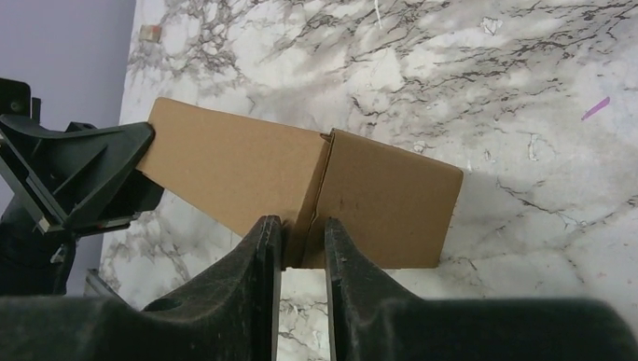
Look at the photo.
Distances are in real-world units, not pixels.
Point column 516, row 231 lies at a distance from point column 403, row 117 of about 8.8 cm.
The depth of point column 516, row 231 is 17.8 cm.
The camera is separated from point column 403, row 117 by 23.0 cm.
Point column 26, row 2 has a depth from the camera of 60.3 cm.
Point column 462, row 244 is at a depth of 19.6 cm.
In the real scene, point column 26, row 2 and point column 556, row 32 are separated by 72.6 cm, point to point.
For point column 517, row 204 versus point column 270, row 345, closer to the camera is point column 270, row 345.
